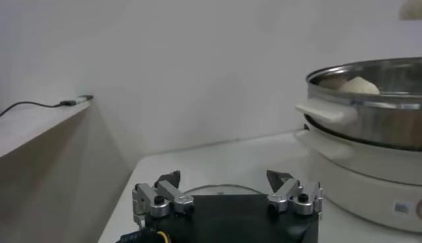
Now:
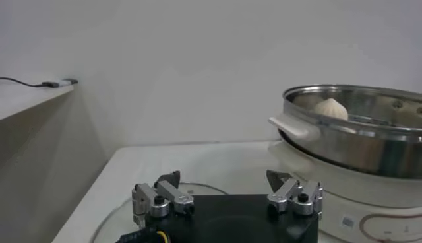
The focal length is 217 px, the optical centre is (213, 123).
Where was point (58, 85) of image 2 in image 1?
[75, 103]
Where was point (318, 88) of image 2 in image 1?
[343, 67]
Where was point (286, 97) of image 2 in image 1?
[310, 81]
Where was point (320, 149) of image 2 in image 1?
[359, 131]
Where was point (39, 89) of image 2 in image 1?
[57, 109]
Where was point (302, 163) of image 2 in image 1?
[339, 149]
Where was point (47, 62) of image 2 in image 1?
[62, 81]
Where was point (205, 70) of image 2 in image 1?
[217, 67]
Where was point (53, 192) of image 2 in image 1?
[83, 208]
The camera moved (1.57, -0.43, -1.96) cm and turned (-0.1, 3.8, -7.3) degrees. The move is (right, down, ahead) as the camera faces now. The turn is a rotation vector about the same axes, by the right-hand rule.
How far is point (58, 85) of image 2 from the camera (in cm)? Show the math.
Match in image 1: (75, 103)
Lens distortion: small
Corrected for the turn = (75, 103) rotated by (0.1, -3.8, 7.3) degrees = (58, 83)
Disparity in y = 83 − 85 = -2 px, too small to triangulate
Depth ≈ 57.7 cm
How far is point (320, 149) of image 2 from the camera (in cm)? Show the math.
Match in image 1: (359, 131)
Lens distortion: small
Corrected for the turn = (359, 131) rotated by (0.1, -3.8, 7.3) degrees = (337, 147)
Disparity in x = 337 − 320 = 17 px
Pixels from centre = 337 − 213 = 124 px
Depth = (focal length × move right − pixels from centre × move ahead) / disparity = (217 × 1.57 − 124 × (-1.96)) / 17 = (340.69 − (-243.04)) / 17 = 583.73 / 17 = 34.3 cm
